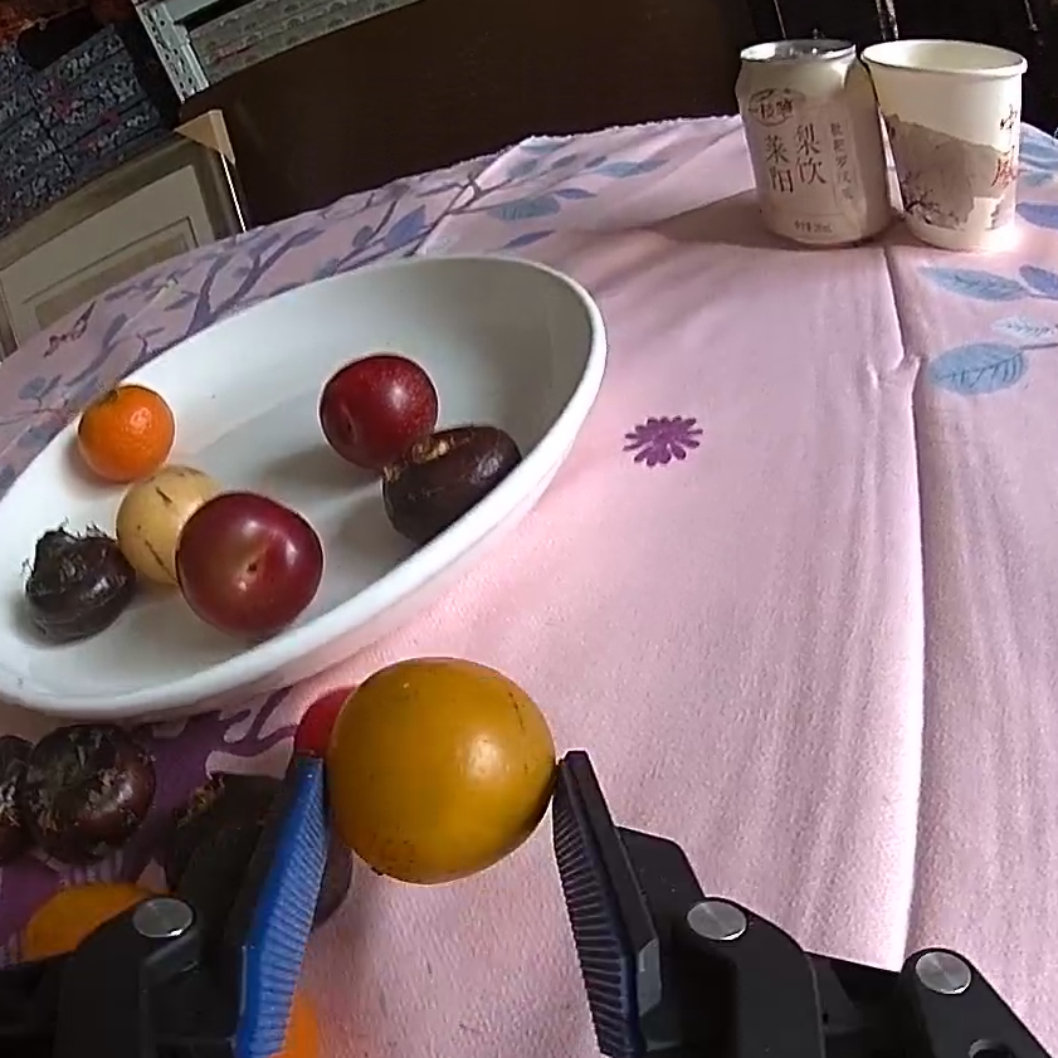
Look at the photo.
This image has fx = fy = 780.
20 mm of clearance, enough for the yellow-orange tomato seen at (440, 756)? Nope
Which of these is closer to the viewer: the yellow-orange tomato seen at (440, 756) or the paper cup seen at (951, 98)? The yellow-orange tomato sits closer.
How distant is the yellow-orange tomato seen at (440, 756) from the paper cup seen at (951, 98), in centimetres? Just about 30.3 cm.
